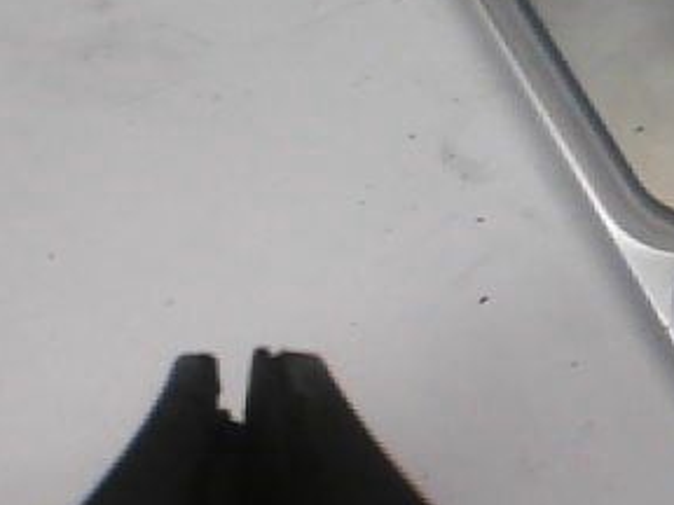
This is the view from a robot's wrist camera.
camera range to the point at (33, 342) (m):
0.31
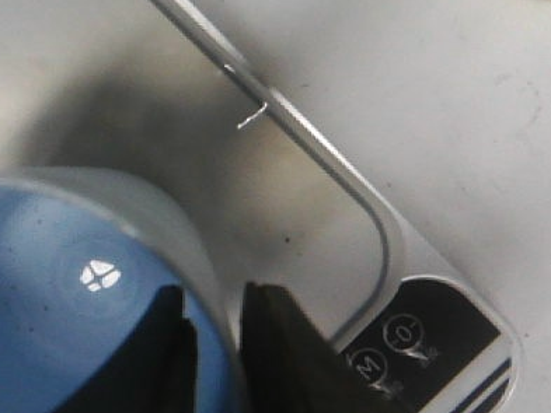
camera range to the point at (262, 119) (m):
0.18
